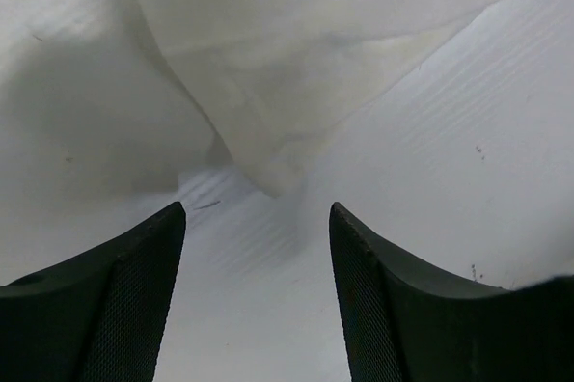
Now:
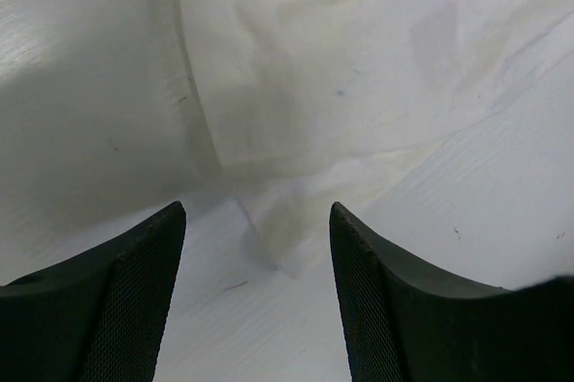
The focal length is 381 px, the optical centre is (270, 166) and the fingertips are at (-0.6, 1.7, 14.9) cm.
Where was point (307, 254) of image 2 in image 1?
[287, 171]
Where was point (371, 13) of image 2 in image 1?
out of view
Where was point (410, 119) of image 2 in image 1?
out of view
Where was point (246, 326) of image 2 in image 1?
[226, 250]
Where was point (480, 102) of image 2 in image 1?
out of view
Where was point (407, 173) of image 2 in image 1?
[409, 70]
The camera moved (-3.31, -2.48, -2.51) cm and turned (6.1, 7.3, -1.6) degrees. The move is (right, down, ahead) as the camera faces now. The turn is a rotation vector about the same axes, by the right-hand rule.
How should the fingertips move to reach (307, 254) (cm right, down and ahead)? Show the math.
Match in image 1: (287, 171)
Lens distortion: small
With the camera's turn undone = (287, 171) rotated by (-6.1, -7.3, 1.6) degrees = (238, 212)
Parallax in x = 238 - 307 = -69 px
Pixels from centre = 238 - 270 = -32 px
Depth = (focal length * move right - pixels from centre * move ahead) / parallax = (381 * (-3.31) - (-32) * (-2.51)) / (-69) = (-1261.11 - 80.32) / (-69) = -1341.43 / (-69) = 19.4 cm
Right of the camera = (x - centre x) * depth / focal length = (307 - 270) * 19.4 / 381 = 1.9 cm
Down from the camera = (y - centre y) * depth / focal length = (254 - 166) * 19.4 / 381 = 4.5 cm
From the fingertips = (right, down, depth) - fingertips = (1.9, 4.5, 19.4) - (-0.6, 1.7, 14.9) = (2.5, 2.8, 4.5) cm
Would closing now pinch that exact spot? no
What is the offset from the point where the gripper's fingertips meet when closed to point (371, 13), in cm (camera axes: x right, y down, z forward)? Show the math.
Match in image 1: out of view, so can't triangulate
Depth by eye: about 16.1 cm
Right of the camera = (x - centre x) * depth / focal length = (371 - 270) * 16.1 / 381 = 4.3 cm
Down from the camera = (y - centre y) * depth / focal length = (13 - 166) * 16.1 / 381 = -6.5 cm
From the fingertips = (right, down, depth) - fingertips = (4.3, -6.5, 16.1) - (-0.6, 1.7, 14.9) = (4.9, -8.2, 1.2) cm
Would closing now pinch that exact spot? no
